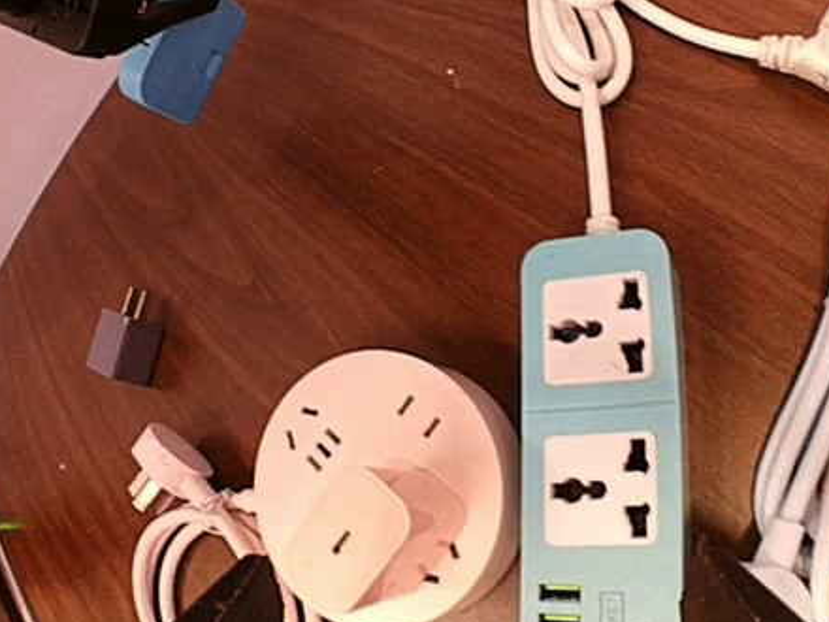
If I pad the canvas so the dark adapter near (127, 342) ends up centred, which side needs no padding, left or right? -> Right.
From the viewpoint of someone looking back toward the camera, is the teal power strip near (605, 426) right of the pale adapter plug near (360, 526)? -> No.
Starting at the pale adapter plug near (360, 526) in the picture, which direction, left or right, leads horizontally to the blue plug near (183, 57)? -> Left.
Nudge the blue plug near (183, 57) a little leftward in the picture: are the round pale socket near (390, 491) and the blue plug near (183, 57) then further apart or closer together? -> Further apart.
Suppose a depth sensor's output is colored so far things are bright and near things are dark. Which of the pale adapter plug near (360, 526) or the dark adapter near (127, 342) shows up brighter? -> The dark adapter.
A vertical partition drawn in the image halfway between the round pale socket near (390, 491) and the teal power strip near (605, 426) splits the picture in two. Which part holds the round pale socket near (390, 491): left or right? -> Left.
